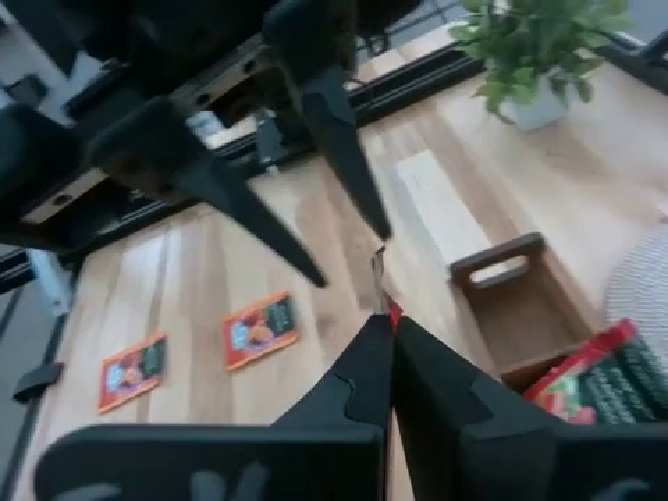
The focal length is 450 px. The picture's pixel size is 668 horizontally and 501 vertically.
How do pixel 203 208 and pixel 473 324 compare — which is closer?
pixel 473 324

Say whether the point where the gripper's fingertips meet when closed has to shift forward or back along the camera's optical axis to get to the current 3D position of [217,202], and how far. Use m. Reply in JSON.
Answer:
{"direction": "forward", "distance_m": 0.039}

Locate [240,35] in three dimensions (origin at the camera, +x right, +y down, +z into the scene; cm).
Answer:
(-3.2, -7.4, 15.7)

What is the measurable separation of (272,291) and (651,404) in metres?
0.337

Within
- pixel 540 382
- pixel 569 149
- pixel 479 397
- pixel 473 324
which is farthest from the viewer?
pixel 569 149

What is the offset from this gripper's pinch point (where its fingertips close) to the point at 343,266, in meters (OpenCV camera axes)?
(-0.004, -0.003, 0.345)

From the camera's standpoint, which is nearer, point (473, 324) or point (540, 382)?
point (540, 382)

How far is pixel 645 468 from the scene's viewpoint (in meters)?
0.035

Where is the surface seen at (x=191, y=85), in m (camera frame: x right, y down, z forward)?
(-0.050, -0.058, 0.161)

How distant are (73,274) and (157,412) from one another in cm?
31.9

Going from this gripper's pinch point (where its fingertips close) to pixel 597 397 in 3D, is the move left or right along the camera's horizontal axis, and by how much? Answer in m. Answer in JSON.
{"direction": "right", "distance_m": 0.128}

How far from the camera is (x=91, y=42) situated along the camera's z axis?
14.4 centimetres

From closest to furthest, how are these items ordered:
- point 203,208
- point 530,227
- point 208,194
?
1. point 208,194
2. point 530,227
3. point 203,208

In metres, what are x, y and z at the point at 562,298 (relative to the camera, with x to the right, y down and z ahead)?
(0.158, 0.033, 0.306)

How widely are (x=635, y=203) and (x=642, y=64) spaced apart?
0.183m

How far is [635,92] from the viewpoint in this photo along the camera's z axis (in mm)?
455

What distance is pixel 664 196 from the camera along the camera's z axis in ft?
1.194

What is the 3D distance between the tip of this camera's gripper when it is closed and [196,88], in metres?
0.112

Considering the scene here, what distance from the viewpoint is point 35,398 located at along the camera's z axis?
0.500 metres

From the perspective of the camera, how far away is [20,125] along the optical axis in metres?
0.138

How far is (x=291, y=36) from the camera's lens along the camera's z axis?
5.55 inches

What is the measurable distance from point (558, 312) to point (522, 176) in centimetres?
16.6

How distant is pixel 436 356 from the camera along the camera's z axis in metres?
0.080

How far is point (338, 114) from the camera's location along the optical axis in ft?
0.483

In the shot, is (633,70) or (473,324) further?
(633,70)

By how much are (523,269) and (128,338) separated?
1.368ft
